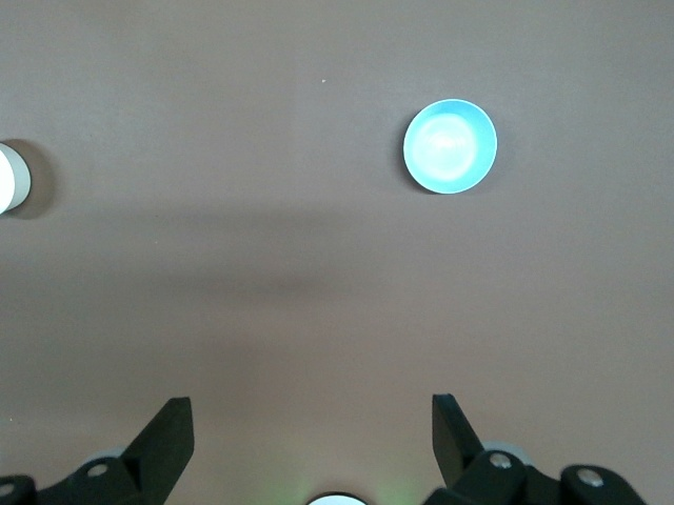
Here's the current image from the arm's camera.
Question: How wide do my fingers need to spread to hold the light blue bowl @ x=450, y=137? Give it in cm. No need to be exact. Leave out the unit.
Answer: 12

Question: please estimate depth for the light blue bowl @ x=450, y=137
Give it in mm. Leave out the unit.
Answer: 563

